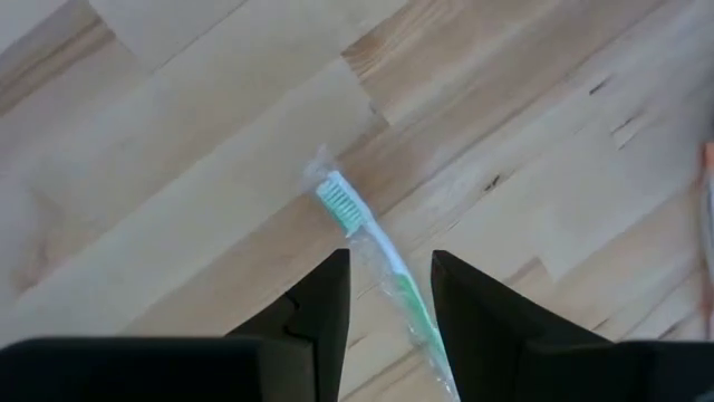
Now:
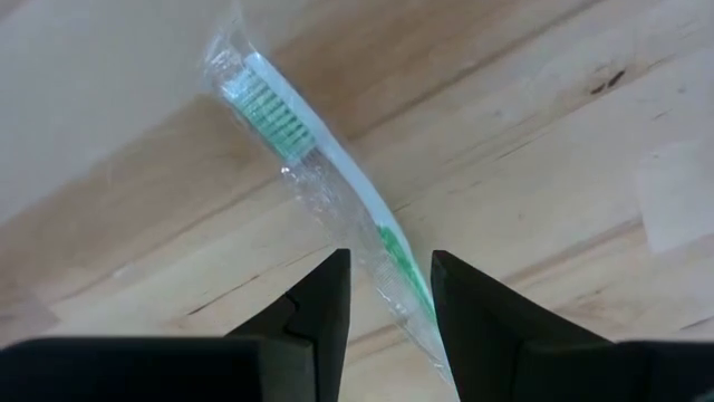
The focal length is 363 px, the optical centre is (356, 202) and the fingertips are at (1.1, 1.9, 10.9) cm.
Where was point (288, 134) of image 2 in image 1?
[351, 215]
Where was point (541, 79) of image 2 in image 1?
[456, 186]
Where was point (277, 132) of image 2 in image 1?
[345, 214]
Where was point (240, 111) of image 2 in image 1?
[326, 202]
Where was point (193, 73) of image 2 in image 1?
[295, 180]
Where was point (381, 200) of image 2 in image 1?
[399, 256]
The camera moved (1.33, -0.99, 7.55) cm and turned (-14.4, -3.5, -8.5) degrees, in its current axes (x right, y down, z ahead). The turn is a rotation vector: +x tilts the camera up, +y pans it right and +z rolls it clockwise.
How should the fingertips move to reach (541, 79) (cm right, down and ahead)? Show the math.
Match in image 1: (456, 186)
Lens distortion: small
Without the rotation = (456, 186) rotated by (14.4, 3.5, 8.5) degrees = (493, 109)
Disparity in x = 493 − 541 = -48 px
Pixels from centre = 493 − 356 = 137 px
Depth = (focal length × move right − pixels from centre × move ahead) / disparity = (363 × 1.33 − 137 × 7.55) / (-48) = (482.79 − 1034.35) / (-48) = -551.56 / (-48) = 11.5 cm
Right of the camera = (x − centre x) × depth / focal length = (541 − 356) × 11.5 / 363 = 5.9 cm
Down from the camera = (y − centre y) × depth / focal length = (79 − 202) × 11.5 / 363 = -3.9 cm
Offset = (right, down, depth) − fingertips = (5.9, -3.9, 11.5) − (1.1, 1.9, 10.9) = (4.8, -5.8, 0.6) cm
Is that point where the fingertips would close? no
